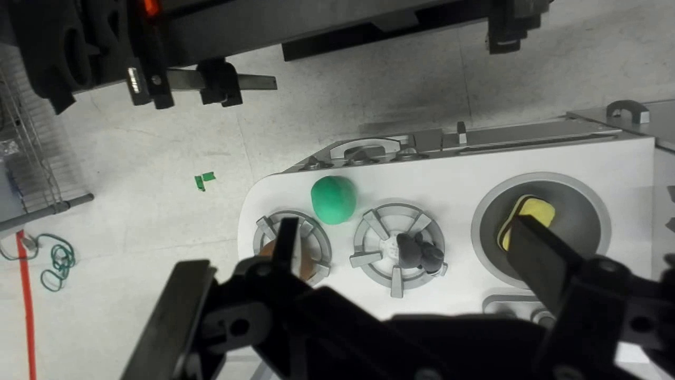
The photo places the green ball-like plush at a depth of 55 centimetres.
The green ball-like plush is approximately 6 centimetres in width.
